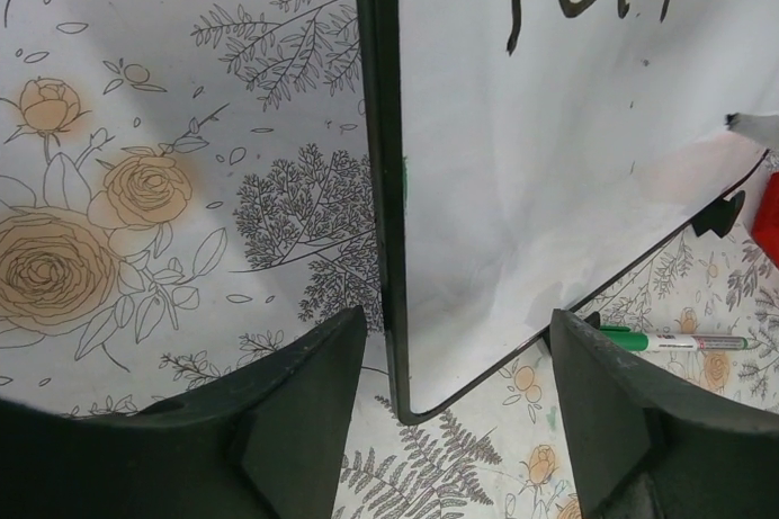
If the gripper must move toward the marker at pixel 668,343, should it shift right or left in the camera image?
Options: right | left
right
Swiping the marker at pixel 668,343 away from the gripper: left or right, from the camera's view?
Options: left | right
right
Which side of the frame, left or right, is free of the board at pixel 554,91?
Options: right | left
left
